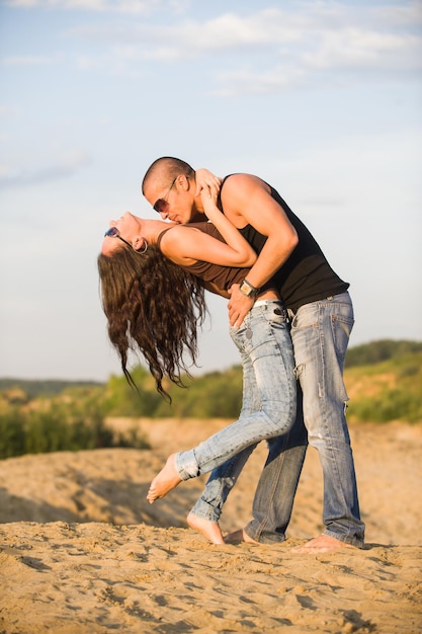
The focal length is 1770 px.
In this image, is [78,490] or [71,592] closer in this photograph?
[71,592]

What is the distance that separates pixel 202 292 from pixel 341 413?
140cm

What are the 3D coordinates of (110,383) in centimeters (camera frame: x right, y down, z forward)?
(-238, 157, 4200)

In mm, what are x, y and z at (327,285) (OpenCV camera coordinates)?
(628, -172, 9555)

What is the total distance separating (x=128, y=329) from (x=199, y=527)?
121cm

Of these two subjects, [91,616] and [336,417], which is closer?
[91,616]

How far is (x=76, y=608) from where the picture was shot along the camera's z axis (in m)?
7.57

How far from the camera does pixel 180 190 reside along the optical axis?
31.7ft

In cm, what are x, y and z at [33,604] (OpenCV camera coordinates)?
(-77, 124, 765)

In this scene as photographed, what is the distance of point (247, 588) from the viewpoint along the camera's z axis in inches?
324

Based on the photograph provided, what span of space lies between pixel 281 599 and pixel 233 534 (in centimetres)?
256

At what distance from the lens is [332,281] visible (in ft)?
31.5

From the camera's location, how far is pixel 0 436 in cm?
2562

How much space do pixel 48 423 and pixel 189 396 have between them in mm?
10187

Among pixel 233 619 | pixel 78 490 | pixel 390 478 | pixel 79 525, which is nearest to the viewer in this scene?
pixel 233 619

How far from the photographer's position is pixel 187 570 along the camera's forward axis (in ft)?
28.9

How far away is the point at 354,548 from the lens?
969cm

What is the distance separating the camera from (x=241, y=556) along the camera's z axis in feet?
31.0

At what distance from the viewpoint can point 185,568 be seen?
8875 millimetres

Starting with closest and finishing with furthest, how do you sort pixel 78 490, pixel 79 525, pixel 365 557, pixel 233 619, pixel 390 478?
pixel 233 619 → pixel 365 557 → pixel 79 525 → pixel 78 490 → pixel 390 478

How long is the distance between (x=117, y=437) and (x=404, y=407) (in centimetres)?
886

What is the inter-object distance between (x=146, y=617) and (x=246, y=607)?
51 centimetres

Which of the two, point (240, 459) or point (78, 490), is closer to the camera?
point (240, 459)
